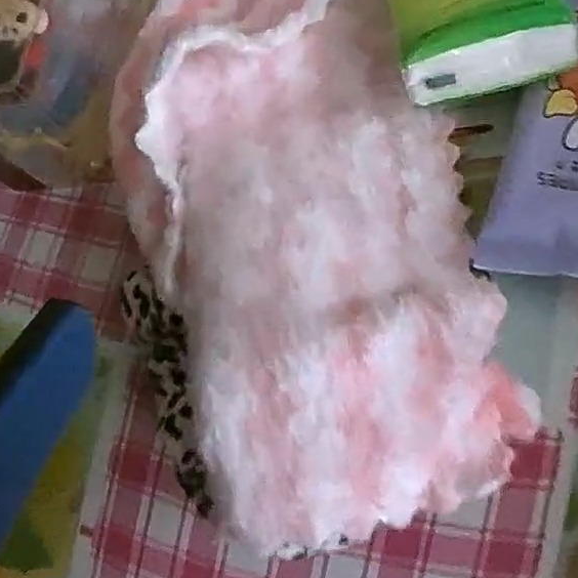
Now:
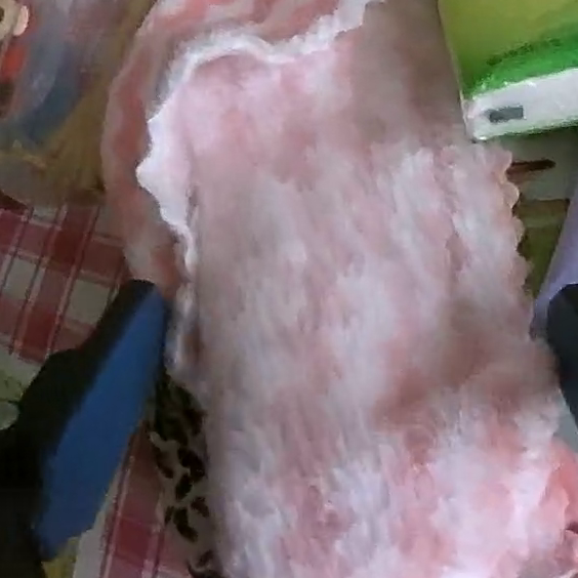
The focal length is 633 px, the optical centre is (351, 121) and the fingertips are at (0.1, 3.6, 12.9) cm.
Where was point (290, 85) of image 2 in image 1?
[267, 73]
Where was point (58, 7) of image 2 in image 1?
[71, 18]
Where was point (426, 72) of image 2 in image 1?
[381, 57]
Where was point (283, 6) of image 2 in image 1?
[261, 7]
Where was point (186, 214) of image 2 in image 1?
[175, 172]
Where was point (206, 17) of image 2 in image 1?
[196, 18]
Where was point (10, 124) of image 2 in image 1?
[35, 108]
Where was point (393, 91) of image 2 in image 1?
[352, 74]
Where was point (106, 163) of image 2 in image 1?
[112, 138]
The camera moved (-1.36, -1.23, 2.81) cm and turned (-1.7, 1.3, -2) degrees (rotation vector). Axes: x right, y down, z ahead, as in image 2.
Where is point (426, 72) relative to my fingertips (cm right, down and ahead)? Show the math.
Match in image 1: (381, 57)
Lens distortion: small
With the camera's turn undone = (381, 57) rotated by (1.7, -1.3, 2) degrees = (369, 39)
Disparity in x = 369 − 426 = -57 px
Pixels from centre = 369 − 351 = 18 px
Depth = (focal length × move right − pixels from centre × move ahead) ÷ disparity = (633 × (-1.36) − 18 × 2.81) ÷ (-57) = (-860.88 − 50.58) ÷ (-57) = -911.46 ÷ (-57) = 16.0 cm
Right of the camera = (x − centre x) × depth ÷ focal length = (426 − 351) × 16.0 ÷ 633 = 1.9 cm
Down from the camera = (y − centre y) × depth ÷ focal length = (72 − 121) × 16.0 ÷ 633 = -1.2 cm
Offset = (right, down, depth) − fingertips = (1.9, -1.2, 16.0) − (0.1, 3.6, 12.9) = (1.8, -4.8, 3.1) cm
Between the fingers? no
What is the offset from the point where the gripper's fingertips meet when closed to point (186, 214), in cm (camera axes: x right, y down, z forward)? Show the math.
Match in image 1: (175, 172)
Lens distortion: small
With the camera's turn undone = (175, 172) rotated by (1.7, -1.3, 2) degrees = (158, 147)
Disparity in y = 147 − 214 = -67 px
Pixels from centre = 147 − 121 = 26 px
Depth = (focal length × move down − pixels from centre × move ahead) ÷ disparity = (633 × (-1.23) − 26 × 2.81) ÷ (-67) = (-778.59 − 73.06) ÷ (-67) = -851.65 ÷ (-67) = 12.7 cm
Right of the camera = (x − centre x) × depth ÷ focal length = (186 − 351) × 12.7 ÷ 633 = -3.3 cm
Down from the camera = (y − centre y) × depth ÷ focal length = (214 − 121) × 12.7 ÷ 633 = 1.9 cm
Offset = (right, down, depth) − fingertips = (-3.3, 1.9, 12.7) − (0.1, 3.6, 12.9) = (-3.4, -1.7, -0.2) cm
Between the fingers? maybe
